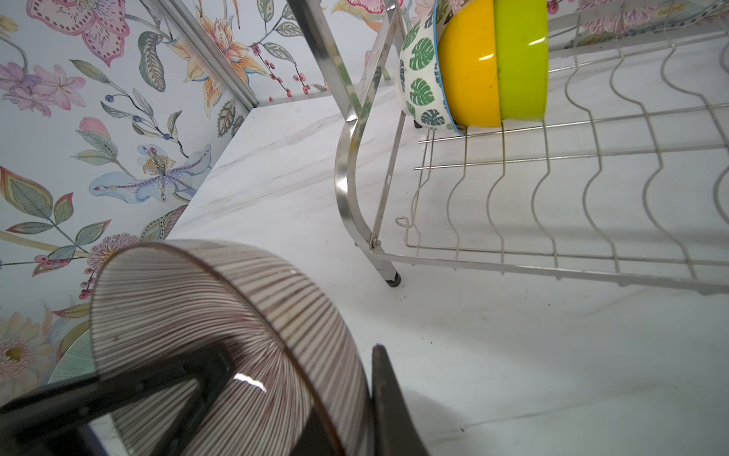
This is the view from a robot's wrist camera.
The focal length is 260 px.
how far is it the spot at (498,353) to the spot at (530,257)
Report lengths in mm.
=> 88mm
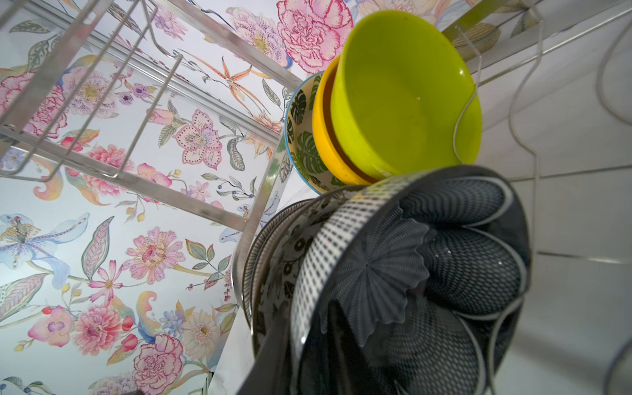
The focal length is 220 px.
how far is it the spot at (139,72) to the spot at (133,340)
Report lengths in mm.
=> 729mm
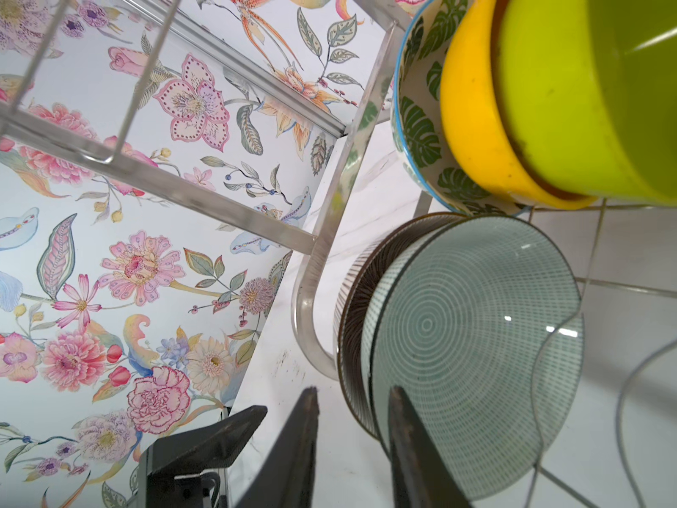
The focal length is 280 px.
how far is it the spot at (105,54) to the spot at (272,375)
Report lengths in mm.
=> 654mm
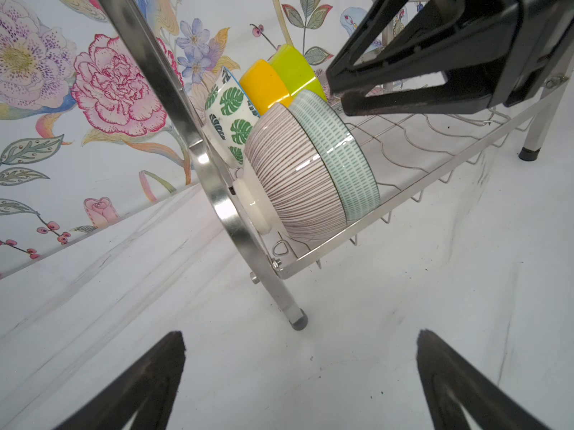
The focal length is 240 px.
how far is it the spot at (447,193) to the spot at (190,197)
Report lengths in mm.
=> 379mm
